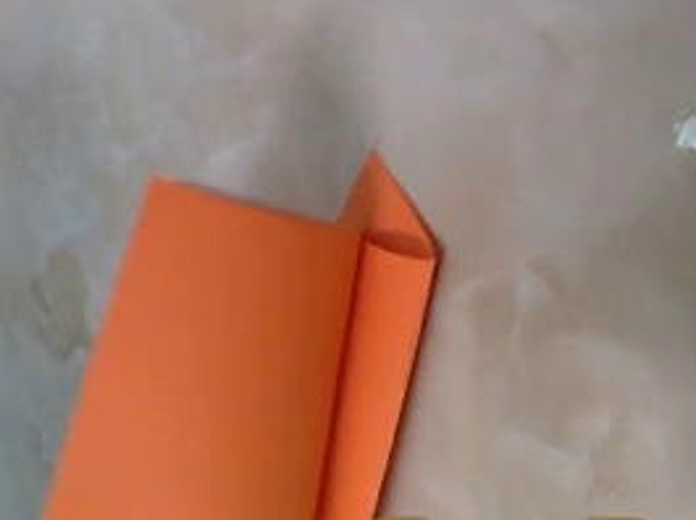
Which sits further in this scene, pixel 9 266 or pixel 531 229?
pixel 9 266

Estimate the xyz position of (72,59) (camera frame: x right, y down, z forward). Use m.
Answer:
(-0.055, -0.041, 0.217)

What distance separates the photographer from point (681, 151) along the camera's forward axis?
97 mm

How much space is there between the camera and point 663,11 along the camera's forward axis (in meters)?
0.095

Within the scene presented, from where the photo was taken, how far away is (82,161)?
22.3 cm

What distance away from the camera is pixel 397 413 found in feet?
0.468

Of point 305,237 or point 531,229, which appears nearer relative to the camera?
point 531,229

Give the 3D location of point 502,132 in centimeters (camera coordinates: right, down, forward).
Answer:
(1.8, -1.5, 11.7)

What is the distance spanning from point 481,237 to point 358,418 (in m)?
0.038

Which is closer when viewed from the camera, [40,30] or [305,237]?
[305,237]

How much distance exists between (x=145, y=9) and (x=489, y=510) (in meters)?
0.106

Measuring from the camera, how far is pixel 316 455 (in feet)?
0.479

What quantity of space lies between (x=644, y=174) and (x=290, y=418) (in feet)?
0.201

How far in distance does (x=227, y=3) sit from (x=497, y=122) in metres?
0.062

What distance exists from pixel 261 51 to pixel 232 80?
10 millimetres

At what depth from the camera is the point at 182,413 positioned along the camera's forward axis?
0.452 feet

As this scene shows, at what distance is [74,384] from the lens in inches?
10.04

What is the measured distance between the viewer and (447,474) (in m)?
0.140

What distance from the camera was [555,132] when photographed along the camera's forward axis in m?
0.110

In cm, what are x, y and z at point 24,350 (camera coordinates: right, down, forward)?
(-8.1, 2.3, 28.2)

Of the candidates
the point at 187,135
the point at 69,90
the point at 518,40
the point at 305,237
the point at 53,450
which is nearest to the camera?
the point at 518,40

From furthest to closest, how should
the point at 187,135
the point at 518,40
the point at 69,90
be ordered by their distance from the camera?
1. the point at 69,90
2. the point at 187,135
3. the point at 518,40
